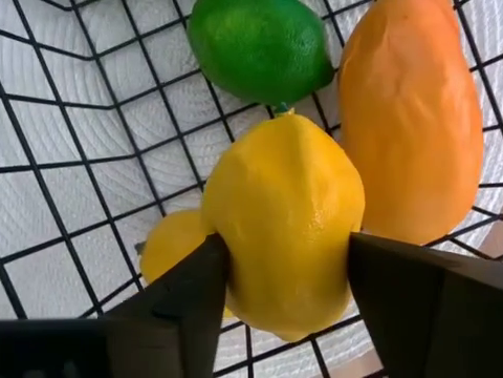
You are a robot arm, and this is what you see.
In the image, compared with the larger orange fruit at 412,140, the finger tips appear lower.
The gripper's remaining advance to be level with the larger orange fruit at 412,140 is 3.7 cm.
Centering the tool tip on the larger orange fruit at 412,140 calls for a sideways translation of 5.2 cm right.
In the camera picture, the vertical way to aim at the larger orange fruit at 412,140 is up.
